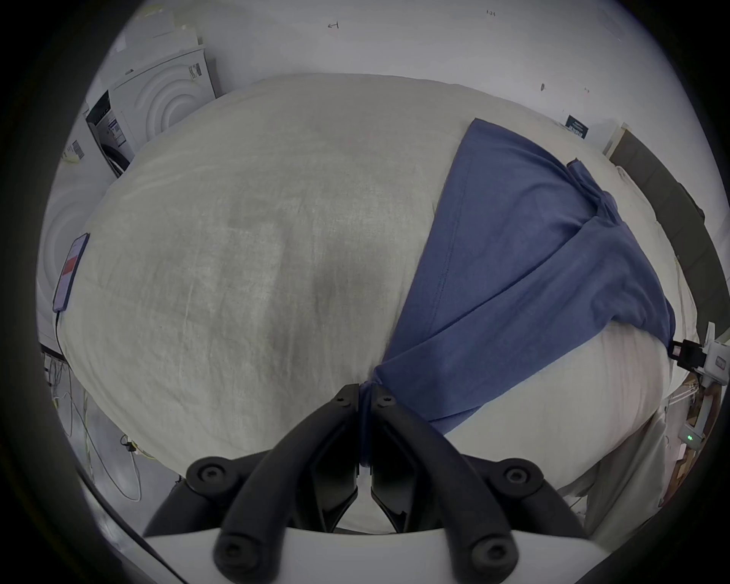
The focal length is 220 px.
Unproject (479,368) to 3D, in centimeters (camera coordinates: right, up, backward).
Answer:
(6.8, -4.5, -11.2)

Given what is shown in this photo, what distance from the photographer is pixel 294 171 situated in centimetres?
18.7

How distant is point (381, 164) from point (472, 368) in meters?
0.198

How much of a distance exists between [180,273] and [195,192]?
11.6cm

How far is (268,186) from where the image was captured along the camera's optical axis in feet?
0.581

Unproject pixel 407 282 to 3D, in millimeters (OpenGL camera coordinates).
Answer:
(27, 6, -137)

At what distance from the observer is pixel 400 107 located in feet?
0.949

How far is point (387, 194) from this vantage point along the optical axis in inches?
6.79

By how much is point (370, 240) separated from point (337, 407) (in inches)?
4.34

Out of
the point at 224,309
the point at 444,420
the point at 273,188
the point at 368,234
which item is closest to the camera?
the point at 444,420

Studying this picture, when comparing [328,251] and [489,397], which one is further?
[328,251]

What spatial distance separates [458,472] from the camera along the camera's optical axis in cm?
4.4

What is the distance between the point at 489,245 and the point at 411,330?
0.096 meters

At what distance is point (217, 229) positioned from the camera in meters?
0.155

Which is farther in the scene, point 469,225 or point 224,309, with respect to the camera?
point 469,225

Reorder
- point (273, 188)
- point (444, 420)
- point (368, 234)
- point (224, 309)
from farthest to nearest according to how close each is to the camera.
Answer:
point (273, 188) > point (368, 234) > point (224, 309) > point (444, 420)

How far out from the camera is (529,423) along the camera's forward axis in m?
0.098

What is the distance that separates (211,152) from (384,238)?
1.008 ft

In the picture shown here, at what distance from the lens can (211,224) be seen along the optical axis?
0.518 ft

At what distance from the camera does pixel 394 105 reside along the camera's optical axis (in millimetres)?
291

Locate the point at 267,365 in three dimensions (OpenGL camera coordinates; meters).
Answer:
(-0.057, -0.042, -0.113)

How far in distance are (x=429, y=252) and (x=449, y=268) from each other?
0.019 metres

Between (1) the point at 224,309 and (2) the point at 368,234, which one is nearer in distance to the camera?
(1) the point at 224,309
